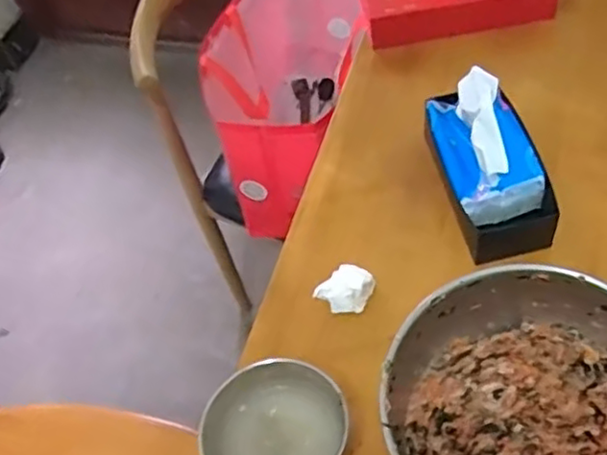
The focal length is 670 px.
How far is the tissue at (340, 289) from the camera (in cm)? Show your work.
Edges: (313, 290), (374, 290)
Physical size ~ 5.8 cm
Size in the image = 374 - 313 = 61 px
Depth = focal length * physical size / size in the image = 670 * 5.8 / 61 = 63.7 cm
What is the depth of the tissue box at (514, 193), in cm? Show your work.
Edges: (454, 93), (517, 256)
Physical size ~ 17.5 cm
Size in the image = sqrt((517 - 454)**2 + (256 - 93)**2) = 175 px
Depth = focal length * physical size / size in the image = 670 * 17.5 / 175 = 67.0 cm
